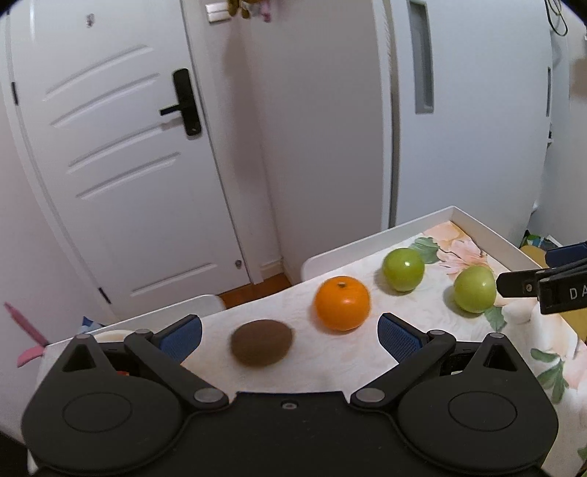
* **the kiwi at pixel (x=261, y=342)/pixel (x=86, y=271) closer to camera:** the kiwi at pixel (x=261, y=342)
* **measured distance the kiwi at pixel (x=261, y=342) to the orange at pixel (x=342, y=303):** 9 cm
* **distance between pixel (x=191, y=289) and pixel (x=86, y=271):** 55 cm
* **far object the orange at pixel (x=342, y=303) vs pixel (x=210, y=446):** the orange at pixel (x=342, y=303)
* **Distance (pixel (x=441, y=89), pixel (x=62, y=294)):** 138 cm
